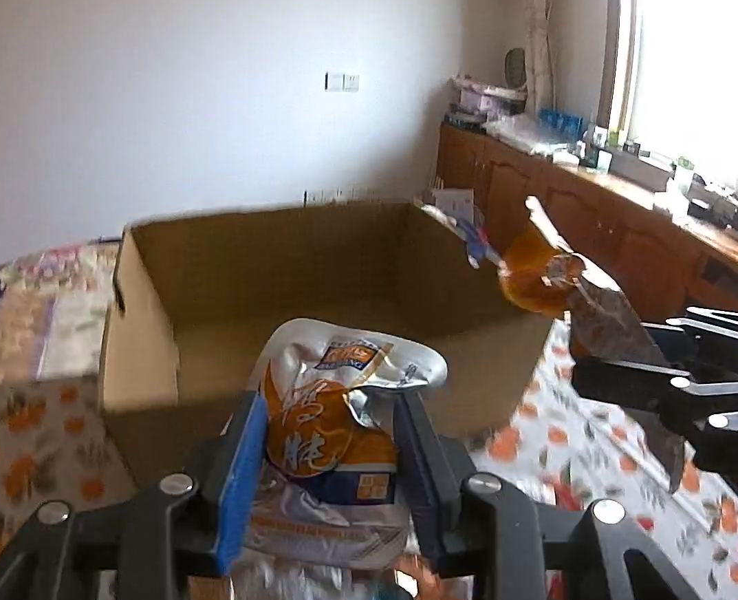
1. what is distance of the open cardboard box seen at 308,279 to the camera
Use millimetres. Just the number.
454
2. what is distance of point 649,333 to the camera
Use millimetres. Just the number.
177
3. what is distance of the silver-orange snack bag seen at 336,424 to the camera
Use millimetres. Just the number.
109
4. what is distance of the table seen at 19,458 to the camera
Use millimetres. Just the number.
241
